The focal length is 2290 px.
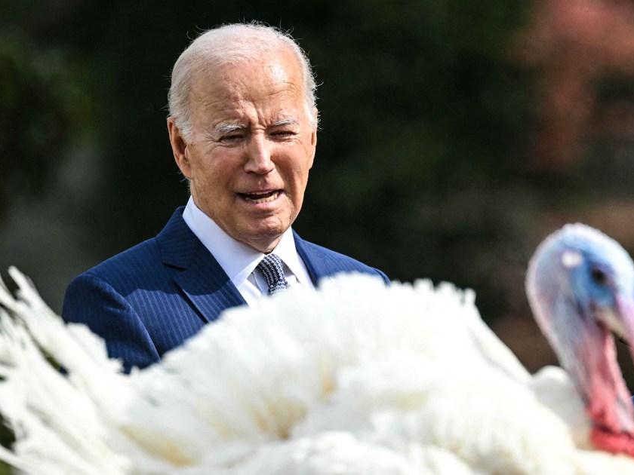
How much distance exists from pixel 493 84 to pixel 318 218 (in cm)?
164

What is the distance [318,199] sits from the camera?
651 inches

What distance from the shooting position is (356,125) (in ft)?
55.2

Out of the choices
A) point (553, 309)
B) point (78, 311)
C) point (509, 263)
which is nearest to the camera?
point (553, 309)

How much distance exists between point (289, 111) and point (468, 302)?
71.4 inches

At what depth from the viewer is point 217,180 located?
5.58 metres

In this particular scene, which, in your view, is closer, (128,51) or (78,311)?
(78,311)

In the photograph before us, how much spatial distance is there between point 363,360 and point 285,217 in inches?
81.5

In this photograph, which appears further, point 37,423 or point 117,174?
point 117,174

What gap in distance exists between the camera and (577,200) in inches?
645

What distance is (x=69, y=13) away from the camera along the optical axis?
17.7 meters

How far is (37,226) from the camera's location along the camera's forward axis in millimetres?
17102

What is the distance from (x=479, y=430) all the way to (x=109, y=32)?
14512 millimetres

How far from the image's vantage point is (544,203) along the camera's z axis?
16561 mm

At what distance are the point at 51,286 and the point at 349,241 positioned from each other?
2204mm

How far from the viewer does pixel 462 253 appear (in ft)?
54.6

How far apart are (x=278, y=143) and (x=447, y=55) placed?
36.2 feet

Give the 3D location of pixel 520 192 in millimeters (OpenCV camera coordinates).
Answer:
(1483, -327, 16657)

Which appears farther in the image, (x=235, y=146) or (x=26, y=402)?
(x=235, y=146)

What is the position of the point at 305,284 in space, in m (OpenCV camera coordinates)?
(-0.03, 0.12, 5.72)

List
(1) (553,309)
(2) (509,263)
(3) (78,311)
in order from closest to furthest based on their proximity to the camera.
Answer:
(1) (553,309)
(3) (78,311)
(2) (509,263)

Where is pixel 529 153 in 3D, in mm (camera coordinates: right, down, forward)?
(1527, -605, 16422)

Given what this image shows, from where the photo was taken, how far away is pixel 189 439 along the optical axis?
377cm
